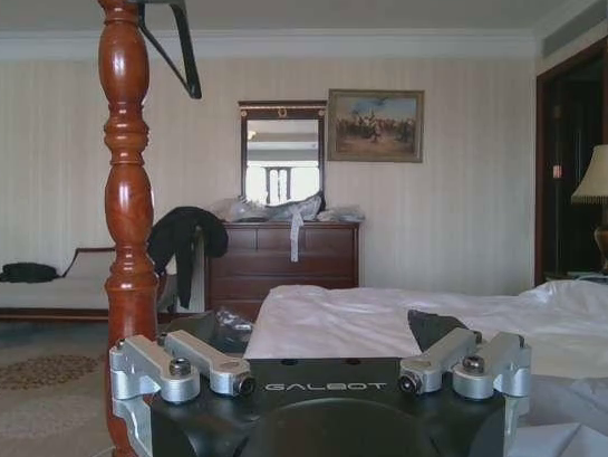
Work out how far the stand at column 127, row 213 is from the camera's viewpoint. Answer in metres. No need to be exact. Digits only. 0.71
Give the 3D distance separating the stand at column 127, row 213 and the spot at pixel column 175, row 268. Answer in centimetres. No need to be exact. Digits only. 241
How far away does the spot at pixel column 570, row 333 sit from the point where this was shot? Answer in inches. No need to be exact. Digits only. 49
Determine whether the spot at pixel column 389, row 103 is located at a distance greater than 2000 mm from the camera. yep
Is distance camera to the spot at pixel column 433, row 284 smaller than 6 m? yep
